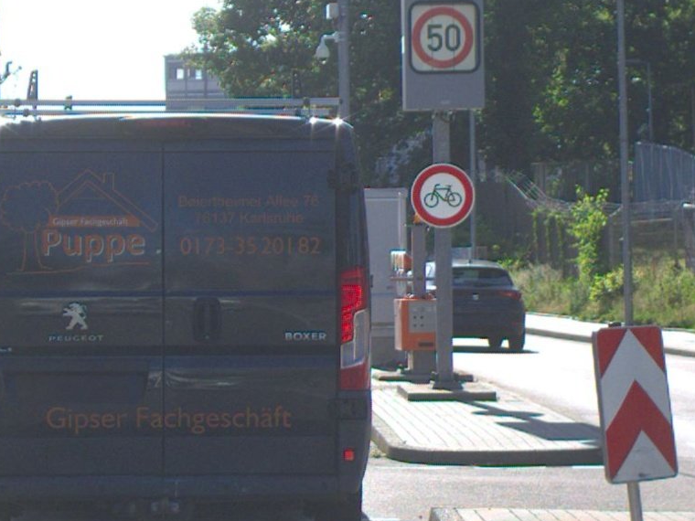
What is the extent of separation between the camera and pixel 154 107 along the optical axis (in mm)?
15808

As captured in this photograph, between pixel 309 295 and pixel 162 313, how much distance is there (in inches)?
27.1

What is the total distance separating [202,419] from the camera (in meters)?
14.6

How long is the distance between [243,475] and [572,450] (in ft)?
25.9

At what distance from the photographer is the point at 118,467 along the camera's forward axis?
14.6 meters

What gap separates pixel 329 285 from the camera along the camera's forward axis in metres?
14.6

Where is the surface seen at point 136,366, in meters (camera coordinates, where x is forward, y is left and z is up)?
(14.60, 0.98, -0.49)

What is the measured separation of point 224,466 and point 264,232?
1104mm

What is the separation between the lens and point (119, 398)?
1459 cm

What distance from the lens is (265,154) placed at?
1462 cm

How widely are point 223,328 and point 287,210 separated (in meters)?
0.63

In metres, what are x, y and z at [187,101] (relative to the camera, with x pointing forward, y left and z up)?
(14.91, 0.76, 0.75)

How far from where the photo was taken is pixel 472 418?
25.8 metres

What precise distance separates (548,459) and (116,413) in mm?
8036

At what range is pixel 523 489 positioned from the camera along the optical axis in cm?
1965

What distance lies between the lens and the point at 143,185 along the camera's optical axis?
576 inches

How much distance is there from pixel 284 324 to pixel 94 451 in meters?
1.06

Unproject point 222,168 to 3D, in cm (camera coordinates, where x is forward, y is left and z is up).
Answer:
(1460, 58, 43)
